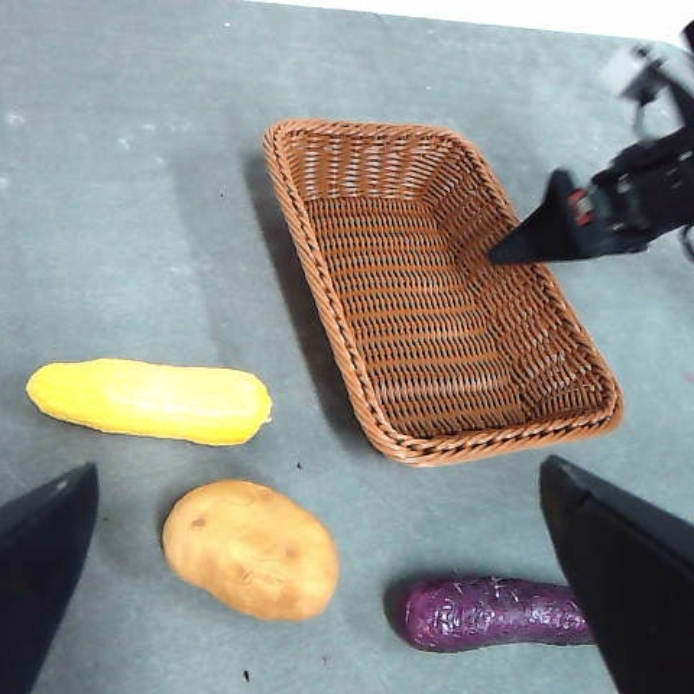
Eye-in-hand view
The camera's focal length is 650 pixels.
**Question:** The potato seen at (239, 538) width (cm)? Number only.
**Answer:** 5.9

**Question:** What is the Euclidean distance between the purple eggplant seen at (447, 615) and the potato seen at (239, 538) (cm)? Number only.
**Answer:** 12.1

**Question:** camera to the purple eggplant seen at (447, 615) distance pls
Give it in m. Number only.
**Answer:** 0.350

